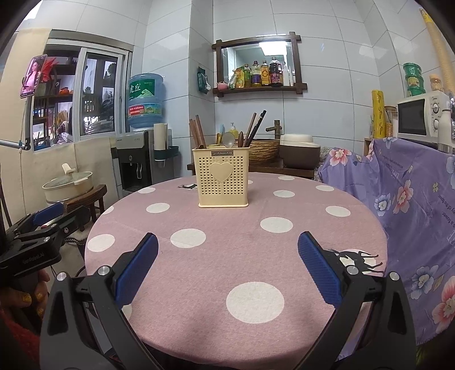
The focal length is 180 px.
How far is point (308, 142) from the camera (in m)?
0.832
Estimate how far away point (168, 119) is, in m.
1.179
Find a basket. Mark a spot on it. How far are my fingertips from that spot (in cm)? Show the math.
Where the fingertips would meet: pixel (229, 232), depth ≈ 12.9 cm
Basket: pixel (221, 167), depth ≈ 43.1 cm
Ahead = object depth - fingertip depth = 43.1 - 12.9 = 30.2 cm
Right of the fingertips ≈ -1.6 cm
Down from the fingertips ≈ -7.6 cm
Distance = √(ahead² + right² + down²) = √(30.2² + (-1.6)² + (-7.6)²) = 31.2 cm
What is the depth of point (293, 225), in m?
0.354
